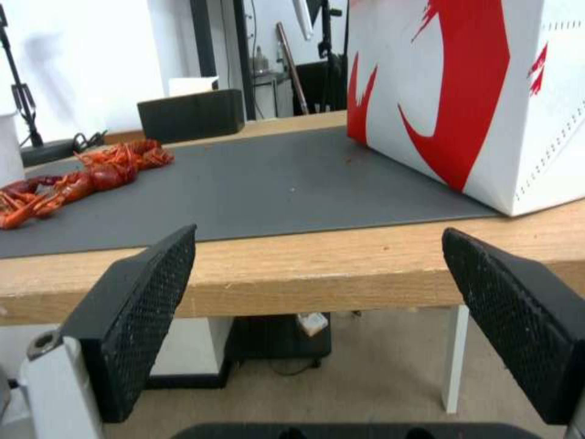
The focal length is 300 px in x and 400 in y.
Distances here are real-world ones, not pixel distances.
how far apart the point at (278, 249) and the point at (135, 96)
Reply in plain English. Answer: Straight line: 0.768 metres.
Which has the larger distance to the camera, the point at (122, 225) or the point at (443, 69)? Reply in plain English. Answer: The point at (122, 225) is more distant.
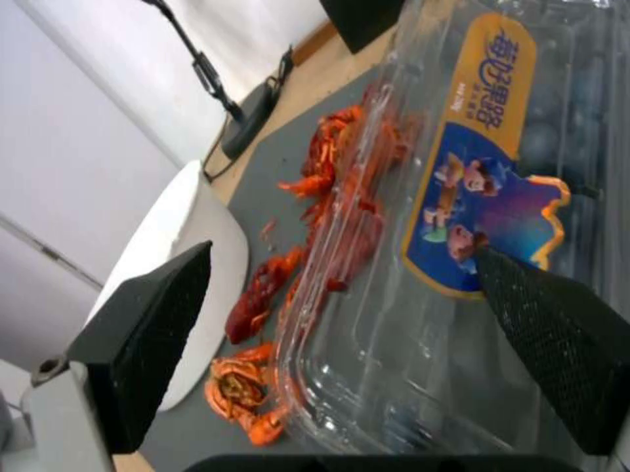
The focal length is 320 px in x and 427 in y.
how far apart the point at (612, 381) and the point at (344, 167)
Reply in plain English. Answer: Straight line: 0.219 metres.
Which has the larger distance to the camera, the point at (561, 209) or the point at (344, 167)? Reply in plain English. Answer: The point at (344, 167) is more distant.
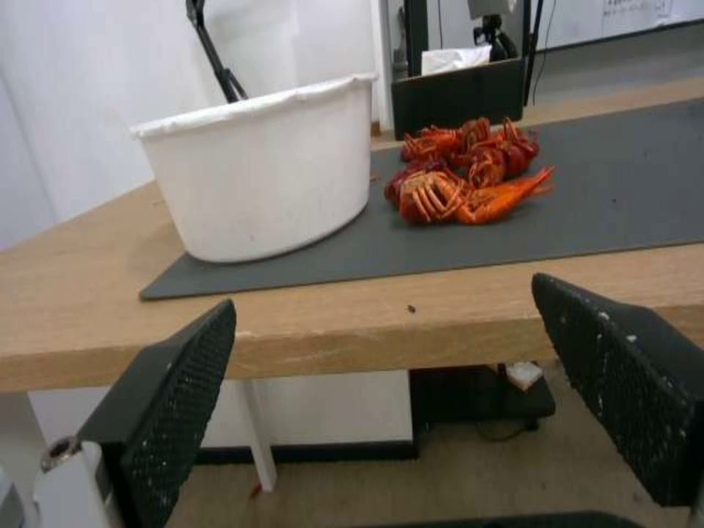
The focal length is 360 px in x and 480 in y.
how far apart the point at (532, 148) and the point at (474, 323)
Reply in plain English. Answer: Straight line: 0.241 metres.
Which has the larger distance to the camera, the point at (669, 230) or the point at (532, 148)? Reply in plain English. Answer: The point at (532, 148) is more distant.
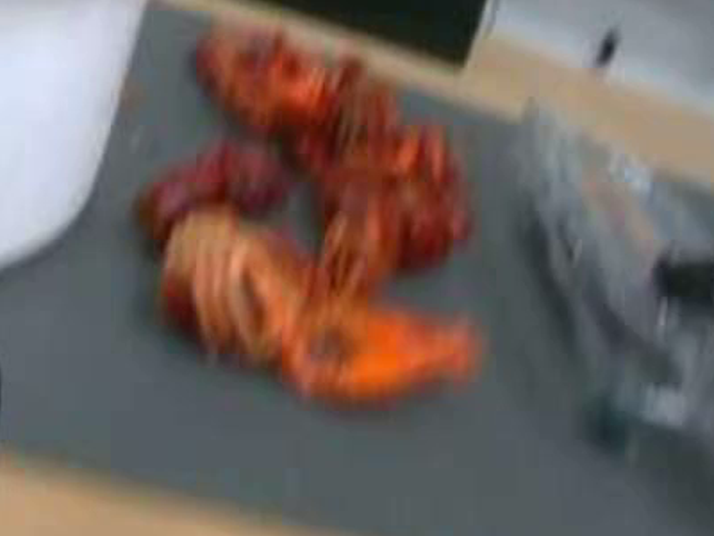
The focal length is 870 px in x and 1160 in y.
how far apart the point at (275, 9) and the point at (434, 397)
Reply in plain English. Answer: Straight line: 0.374 metres.
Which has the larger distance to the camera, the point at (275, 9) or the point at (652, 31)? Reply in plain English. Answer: The point at (652, 31) is more distant.
